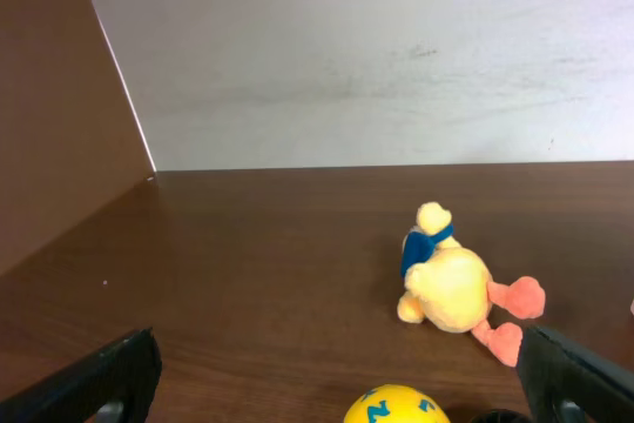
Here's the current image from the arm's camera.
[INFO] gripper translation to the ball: Right 28 mm, down 106 mm and forward 64 mm.
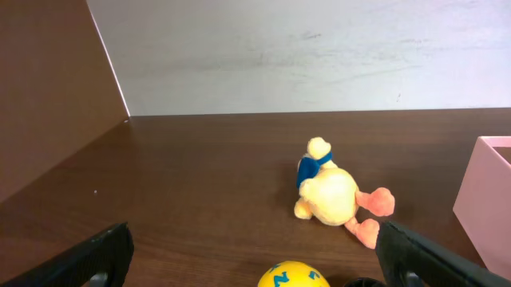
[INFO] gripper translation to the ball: Right 28 mm, down 106 mm and forward 64 mm.
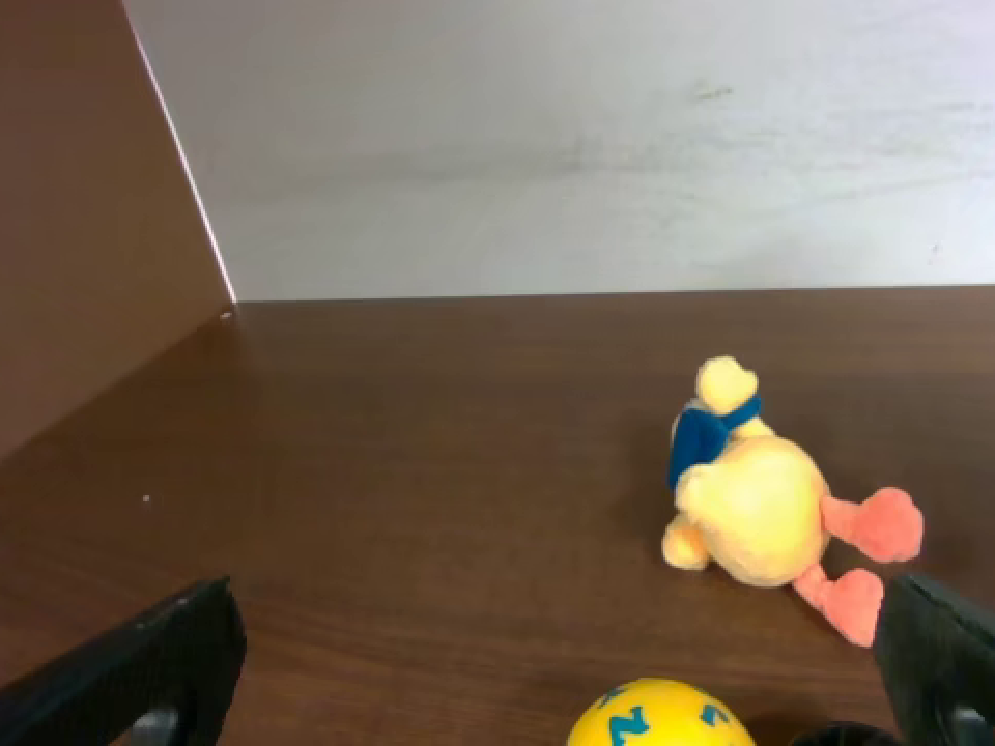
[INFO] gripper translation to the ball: Right 28 mm, down 106 mm and forward 64 mm.
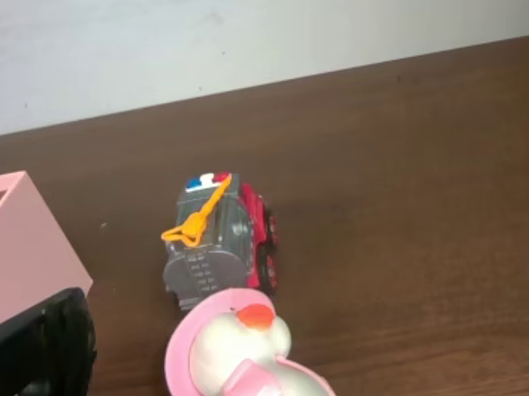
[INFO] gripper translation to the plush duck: Left 46 mm, down 128 mm and forward 92 mm.
